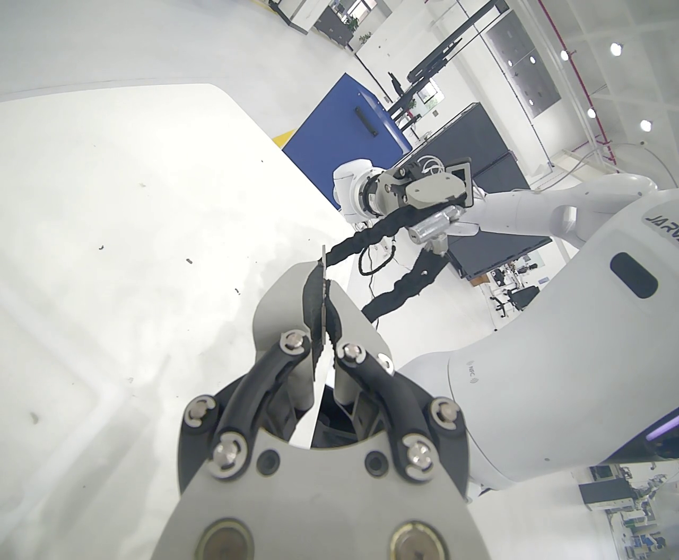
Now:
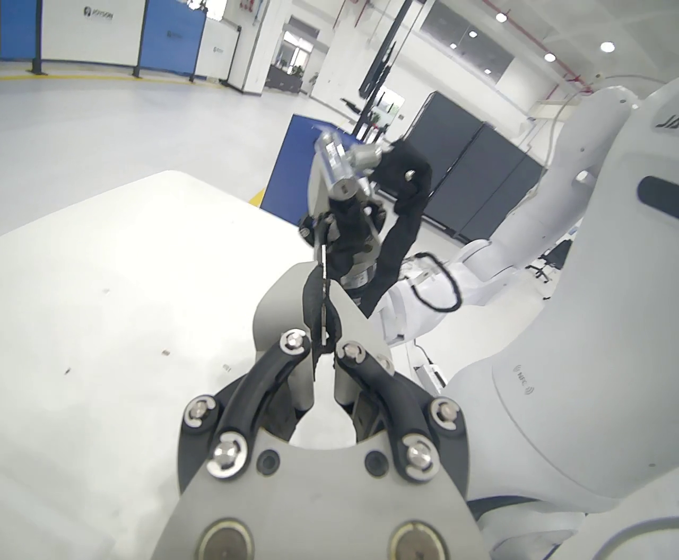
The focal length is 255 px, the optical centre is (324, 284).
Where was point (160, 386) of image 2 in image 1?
[179, 288]
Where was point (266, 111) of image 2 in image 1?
[306, 53]
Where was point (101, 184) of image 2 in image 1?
[118, 69]
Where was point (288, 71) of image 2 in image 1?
[343, 19]
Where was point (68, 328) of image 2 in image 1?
[103, 209]
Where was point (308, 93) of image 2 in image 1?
[354, 51]
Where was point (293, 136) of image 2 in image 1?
[336, 94]
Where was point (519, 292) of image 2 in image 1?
[477, 317]
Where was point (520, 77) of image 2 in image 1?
[557, 120]
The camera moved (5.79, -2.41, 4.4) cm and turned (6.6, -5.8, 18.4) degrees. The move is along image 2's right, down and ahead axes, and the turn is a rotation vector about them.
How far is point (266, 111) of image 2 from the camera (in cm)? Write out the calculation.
Match in image 1: (306, 53)
Lens distortion: too large to triangulate
Estimated depth ≈ 461.6 cm
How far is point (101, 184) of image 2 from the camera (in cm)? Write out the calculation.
Match in image 1: (118, 69)
Lens distortion: too large to triangulate
Estimated depth ≈ 145.4 cm
